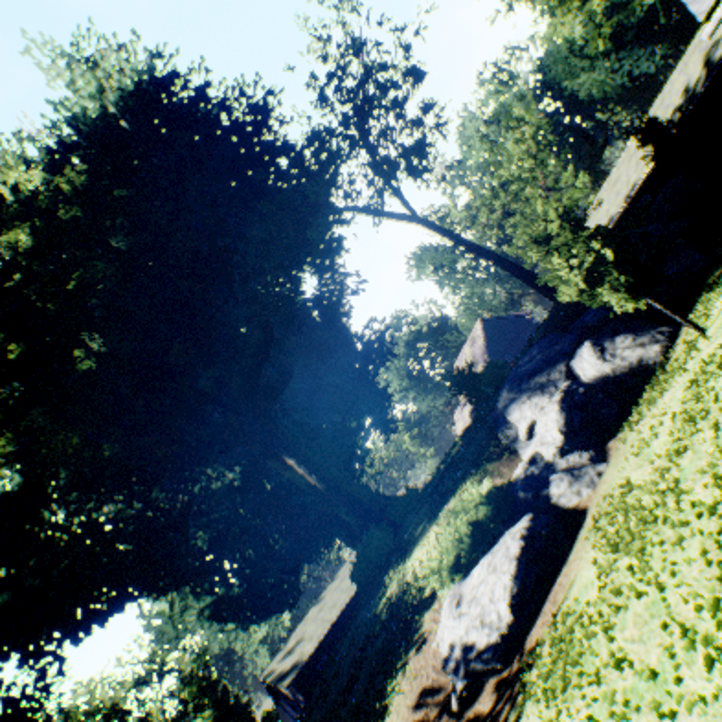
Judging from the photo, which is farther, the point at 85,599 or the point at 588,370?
the point at 85,599

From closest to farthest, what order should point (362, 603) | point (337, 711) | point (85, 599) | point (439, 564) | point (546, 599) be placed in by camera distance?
1. point (546, 599)
2. point (439, 564)
3. point (337, 711)
4. point (362, 603)
5. point (85, 599)

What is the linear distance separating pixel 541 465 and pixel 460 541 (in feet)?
9.54

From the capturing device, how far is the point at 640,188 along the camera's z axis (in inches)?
1625

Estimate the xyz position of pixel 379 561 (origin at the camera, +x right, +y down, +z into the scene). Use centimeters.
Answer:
(72, 778, 2433)

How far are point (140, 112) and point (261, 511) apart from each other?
1149 inches

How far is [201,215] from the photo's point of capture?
1151 inches

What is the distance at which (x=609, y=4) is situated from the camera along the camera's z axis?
72.3m

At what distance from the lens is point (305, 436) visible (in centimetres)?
4104

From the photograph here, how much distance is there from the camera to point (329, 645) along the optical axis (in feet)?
162

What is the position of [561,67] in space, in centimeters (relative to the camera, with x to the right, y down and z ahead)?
(2522, -3722, 7036)

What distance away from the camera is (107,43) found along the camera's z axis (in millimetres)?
23719

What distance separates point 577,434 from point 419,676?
691 cm

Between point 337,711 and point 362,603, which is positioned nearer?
point 337,711

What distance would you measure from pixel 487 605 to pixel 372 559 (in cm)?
1189

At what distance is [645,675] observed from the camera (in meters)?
6.69

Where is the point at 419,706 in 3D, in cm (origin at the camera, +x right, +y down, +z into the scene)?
(120, 700, 1296)

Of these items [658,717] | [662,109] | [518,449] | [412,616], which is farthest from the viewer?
[662,109]

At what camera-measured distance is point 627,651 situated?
759 centimetres

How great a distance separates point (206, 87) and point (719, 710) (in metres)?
31.9

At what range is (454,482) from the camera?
1946 cm

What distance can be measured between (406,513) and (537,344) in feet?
38.4

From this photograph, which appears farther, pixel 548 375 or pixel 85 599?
pixel 85 599
